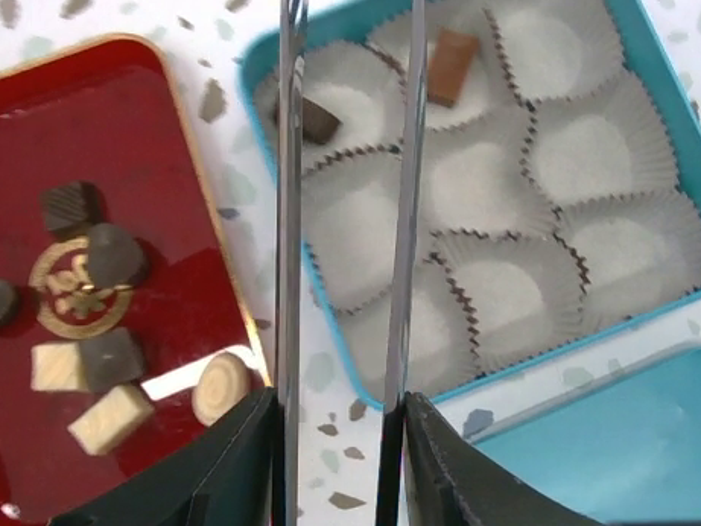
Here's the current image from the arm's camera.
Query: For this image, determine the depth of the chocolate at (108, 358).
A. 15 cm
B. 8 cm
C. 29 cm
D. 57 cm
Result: C
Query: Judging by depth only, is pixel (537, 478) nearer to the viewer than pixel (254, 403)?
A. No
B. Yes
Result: A
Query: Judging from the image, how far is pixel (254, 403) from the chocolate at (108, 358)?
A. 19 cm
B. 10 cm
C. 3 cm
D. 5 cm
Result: A
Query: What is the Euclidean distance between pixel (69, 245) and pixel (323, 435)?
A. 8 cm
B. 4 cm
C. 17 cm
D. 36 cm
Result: C
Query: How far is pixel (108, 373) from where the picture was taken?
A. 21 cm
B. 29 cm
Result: B
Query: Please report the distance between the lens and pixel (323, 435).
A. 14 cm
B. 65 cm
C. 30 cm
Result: C
